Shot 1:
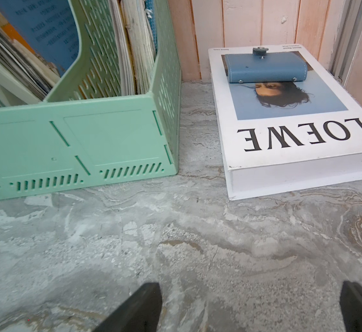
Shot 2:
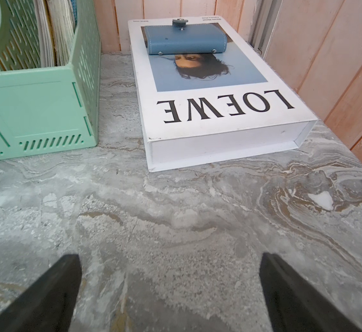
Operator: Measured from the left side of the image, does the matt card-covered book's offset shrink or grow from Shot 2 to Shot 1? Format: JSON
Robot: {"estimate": "grow"}
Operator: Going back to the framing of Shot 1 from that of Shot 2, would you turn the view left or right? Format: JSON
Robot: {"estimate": "left"}
